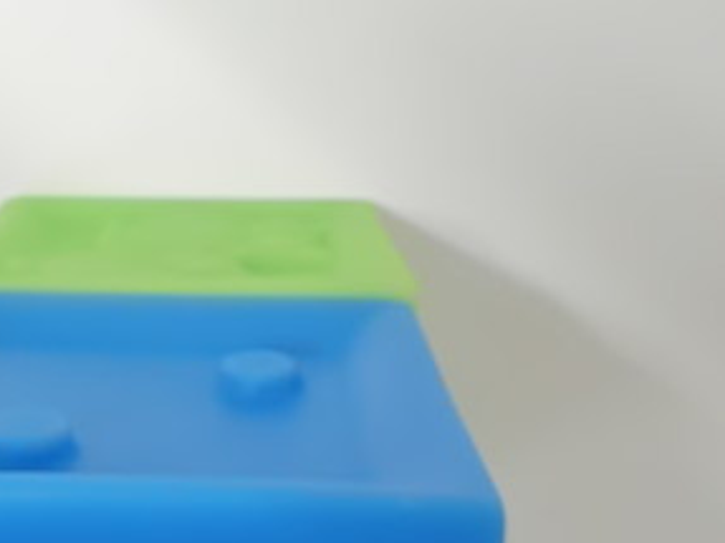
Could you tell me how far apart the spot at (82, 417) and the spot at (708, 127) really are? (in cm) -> 11.7
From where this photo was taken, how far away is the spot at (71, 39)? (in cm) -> 17.9
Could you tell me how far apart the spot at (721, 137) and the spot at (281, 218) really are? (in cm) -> 6.5
